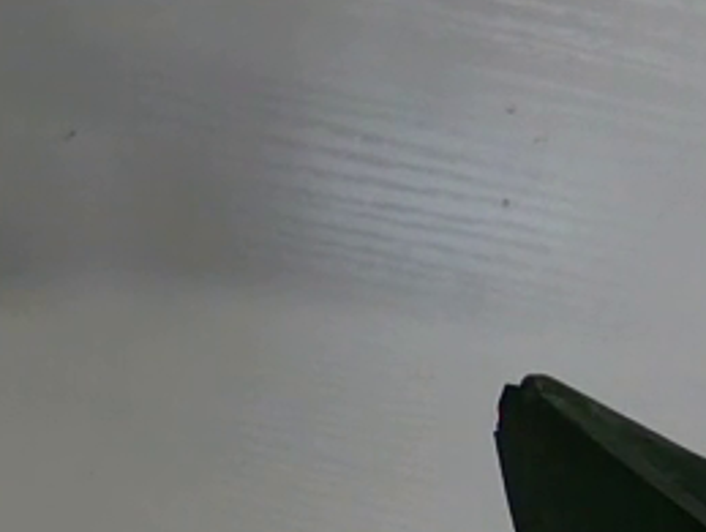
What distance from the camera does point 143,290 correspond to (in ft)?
0.774

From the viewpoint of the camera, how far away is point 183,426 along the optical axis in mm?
256

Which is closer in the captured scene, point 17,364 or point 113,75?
point 113,75

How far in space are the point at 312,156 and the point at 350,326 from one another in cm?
4.2

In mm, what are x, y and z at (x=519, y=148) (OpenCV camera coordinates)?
(32, -24, 222)

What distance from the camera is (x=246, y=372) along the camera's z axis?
0.248 metres

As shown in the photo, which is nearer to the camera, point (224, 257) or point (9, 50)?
point (9, 50)

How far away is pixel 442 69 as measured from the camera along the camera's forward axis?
21.2cm

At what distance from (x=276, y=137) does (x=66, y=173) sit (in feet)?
0.148

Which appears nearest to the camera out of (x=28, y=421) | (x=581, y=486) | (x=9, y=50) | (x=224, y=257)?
(x=581, y=486)

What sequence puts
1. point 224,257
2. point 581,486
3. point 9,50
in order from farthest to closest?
point 224,257, point 9,50, point 581,486

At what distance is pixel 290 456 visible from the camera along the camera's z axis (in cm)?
26.1

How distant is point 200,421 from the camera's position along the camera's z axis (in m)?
0.255

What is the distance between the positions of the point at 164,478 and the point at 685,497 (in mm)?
182

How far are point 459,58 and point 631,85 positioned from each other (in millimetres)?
34

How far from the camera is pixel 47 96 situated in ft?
0.695

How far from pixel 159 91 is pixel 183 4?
0.062 ft

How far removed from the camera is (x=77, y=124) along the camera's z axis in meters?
0.215

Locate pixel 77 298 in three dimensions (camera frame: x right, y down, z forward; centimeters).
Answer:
(-6.2, 0.7, 23.7)

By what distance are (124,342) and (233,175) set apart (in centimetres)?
5.0

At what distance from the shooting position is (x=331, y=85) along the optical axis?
0.213 metres

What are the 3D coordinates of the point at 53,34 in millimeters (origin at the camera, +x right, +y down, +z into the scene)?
(-59, -46, 205)

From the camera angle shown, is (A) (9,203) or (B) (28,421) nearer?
(A) (9,203)
